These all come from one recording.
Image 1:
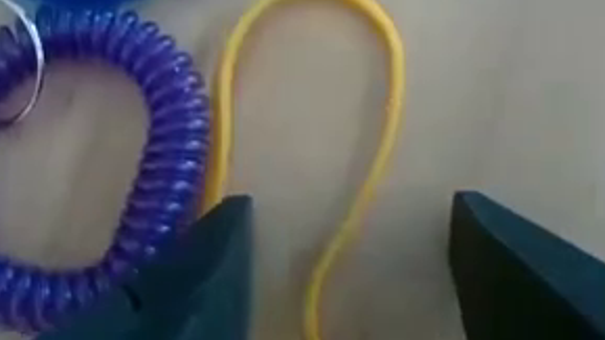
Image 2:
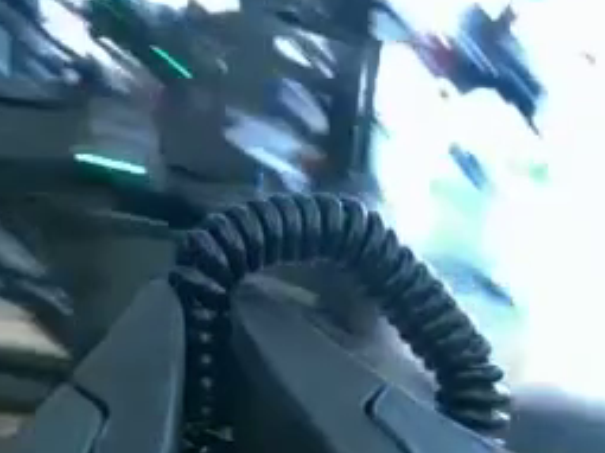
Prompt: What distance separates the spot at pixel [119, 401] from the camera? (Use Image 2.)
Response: 7.0 centimeters.

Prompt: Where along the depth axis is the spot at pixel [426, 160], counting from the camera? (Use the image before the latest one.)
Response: 9.6 centimeters.

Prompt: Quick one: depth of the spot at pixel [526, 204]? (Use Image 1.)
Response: 9.7 centimeters.

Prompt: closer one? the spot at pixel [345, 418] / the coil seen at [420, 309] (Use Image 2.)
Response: The spot at pixel [345, 418].

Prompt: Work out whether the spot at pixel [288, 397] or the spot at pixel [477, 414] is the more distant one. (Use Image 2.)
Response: The spot at pixel [477, 414].

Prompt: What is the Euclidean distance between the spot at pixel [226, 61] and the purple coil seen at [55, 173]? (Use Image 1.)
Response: 3.0 centimeters.

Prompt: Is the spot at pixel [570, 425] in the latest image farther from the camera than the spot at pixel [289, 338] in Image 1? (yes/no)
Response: Yes.

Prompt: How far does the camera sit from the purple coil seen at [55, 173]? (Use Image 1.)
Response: 10.0 centimeters.

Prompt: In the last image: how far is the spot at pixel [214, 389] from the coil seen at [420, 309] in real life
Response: 2.7 centimeters.

